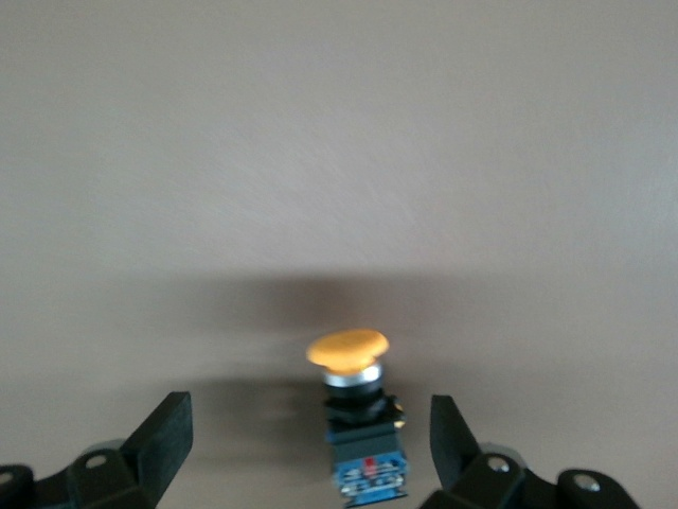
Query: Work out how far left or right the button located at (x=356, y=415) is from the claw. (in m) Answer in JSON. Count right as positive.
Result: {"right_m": 0.019}
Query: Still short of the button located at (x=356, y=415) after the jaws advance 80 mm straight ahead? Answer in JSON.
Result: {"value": false}
